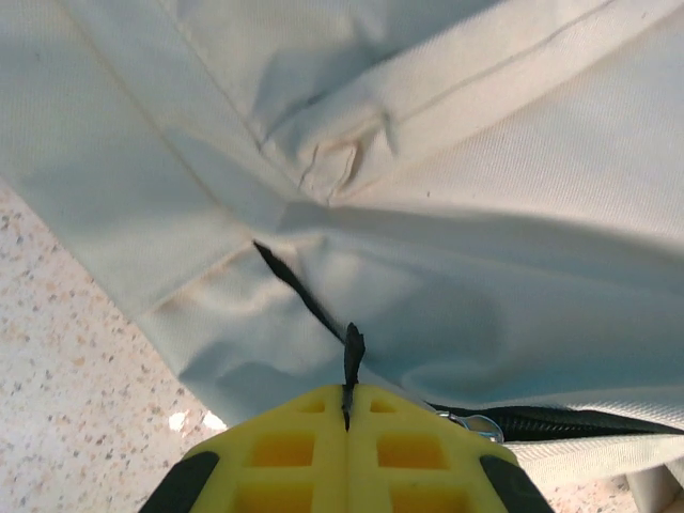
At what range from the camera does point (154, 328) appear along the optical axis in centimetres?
17.1

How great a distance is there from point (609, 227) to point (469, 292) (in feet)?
0.202

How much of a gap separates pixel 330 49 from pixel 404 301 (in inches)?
4.02

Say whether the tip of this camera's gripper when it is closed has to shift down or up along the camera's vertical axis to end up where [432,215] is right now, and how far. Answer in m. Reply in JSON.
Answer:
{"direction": "up", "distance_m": 0.051}

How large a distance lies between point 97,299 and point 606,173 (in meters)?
0.218

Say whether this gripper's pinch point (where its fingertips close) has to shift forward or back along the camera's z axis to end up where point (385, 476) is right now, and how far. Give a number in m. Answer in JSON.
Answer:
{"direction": "back", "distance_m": 0.034}

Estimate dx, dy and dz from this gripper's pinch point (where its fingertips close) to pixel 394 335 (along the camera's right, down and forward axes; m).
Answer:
(0.021, -0.001, 0.080)

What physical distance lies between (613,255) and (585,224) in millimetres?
19

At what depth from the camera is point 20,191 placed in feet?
0.527

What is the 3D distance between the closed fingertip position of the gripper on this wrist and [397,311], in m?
0.082

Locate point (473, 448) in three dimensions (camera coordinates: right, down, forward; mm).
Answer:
(21, 30, 65)

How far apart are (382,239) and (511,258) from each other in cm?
5.3

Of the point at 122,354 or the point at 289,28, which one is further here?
the point at 122,354

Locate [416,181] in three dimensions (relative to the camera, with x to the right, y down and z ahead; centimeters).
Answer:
(3.0, -3.0, 16.6)

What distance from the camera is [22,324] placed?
17.8 cm

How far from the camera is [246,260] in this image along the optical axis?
0.170m

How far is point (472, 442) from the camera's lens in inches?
2.62

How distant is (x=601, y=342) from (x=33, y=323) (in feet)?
0.787

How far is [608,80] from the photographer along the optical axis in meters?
0.161

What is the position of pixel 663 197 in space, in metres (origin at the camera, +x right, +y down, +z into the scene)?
(0.128, -0.023, 0.165)

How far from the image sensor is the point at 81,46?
0.159 metres

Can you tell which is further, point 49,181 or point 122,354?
point 122,354

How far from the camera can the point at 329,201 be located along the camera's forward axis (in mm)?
166

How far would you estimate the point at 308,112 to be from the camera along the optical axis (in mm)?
155
